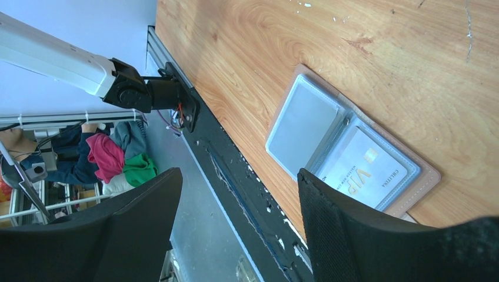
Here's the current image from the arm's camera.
**distance camera the pale credit card @ 361,170
Report lengths in mm. Leave out the unit.**
204

**Operator question: is the pale credit card @ 361,170 to the gripper's left in this view?**
no

